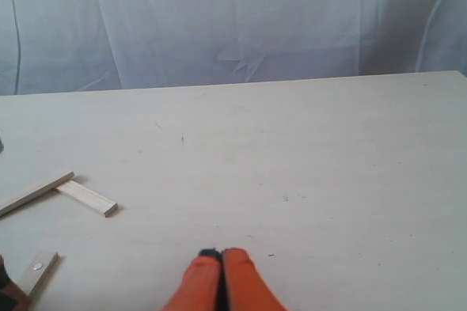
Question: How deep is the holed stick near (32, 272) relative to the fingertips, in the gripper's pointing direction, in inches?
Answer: 7.9 in in the pointing direction.

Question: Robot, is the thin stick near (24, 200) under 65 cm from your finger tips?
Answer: Yes.

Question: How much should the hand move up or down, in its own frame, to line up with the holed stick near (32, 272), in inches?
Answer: Go 5.3 in down.

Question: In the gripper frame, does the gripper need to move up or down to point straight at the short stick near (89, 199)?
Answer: It's down in the gripper's frame.

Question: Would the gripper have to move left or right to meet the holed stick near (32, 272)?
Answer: From what I can see, left.

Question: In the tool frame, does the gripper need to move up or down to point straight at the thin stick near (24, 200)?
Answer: Shift down.

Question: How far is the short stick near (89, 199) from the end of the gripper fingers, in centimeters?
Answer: Around 33.5 cm, I'd say.

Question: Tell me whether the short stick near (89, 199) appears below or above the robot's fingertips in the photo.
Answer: The short stick near (89, 199) appears above the robot's fingertips in the photo.

